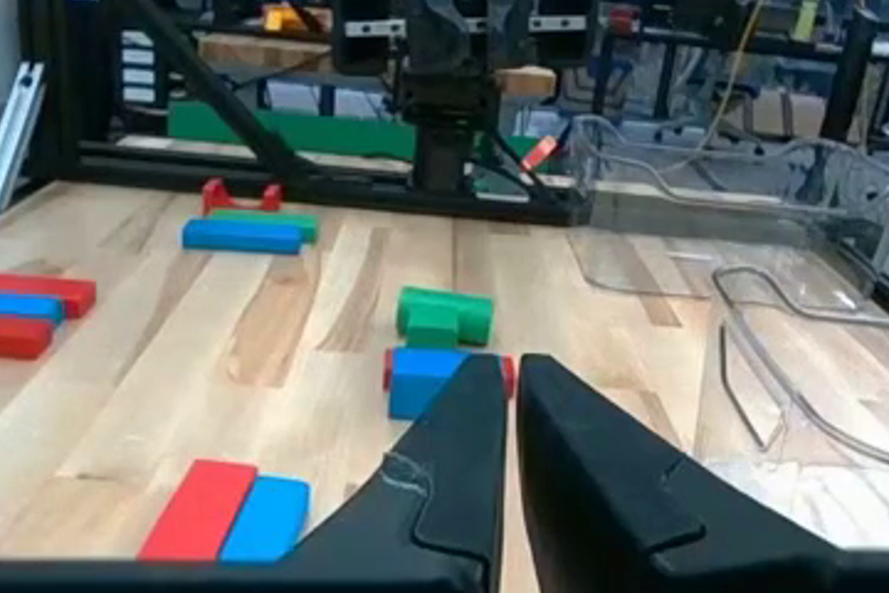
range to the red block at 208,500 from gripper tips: 26.0 cm
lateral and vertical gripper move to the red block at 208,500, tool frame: left: 10.9 cm, down: 15.4 cm
